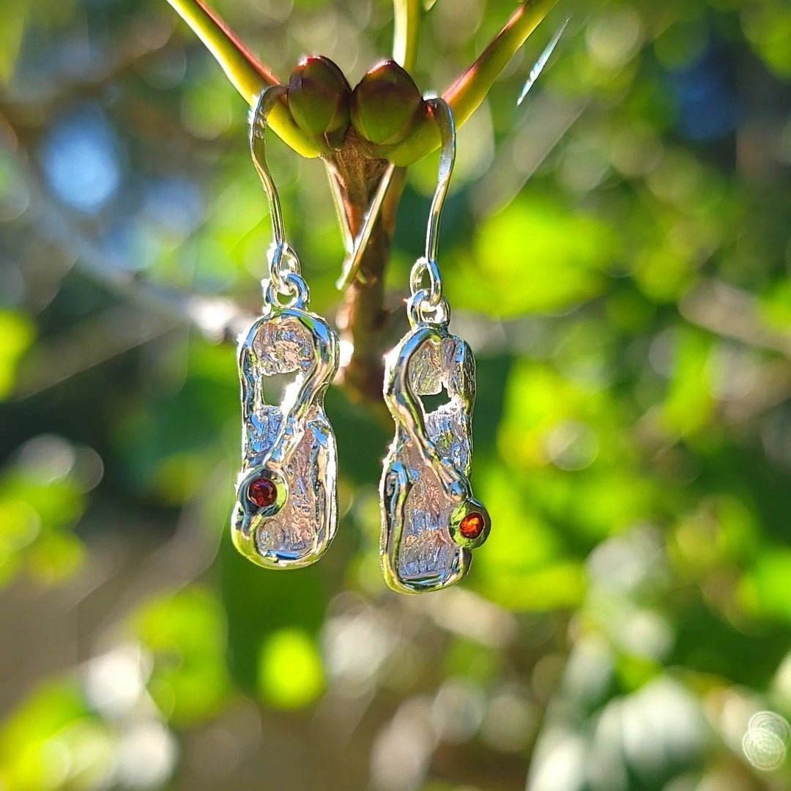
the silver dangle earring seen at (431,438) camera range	123 mm
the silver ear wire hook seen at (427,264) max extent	19 mm
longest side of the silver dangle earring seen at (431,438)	41 mm
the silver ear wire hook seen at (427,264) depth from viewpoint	126 mm
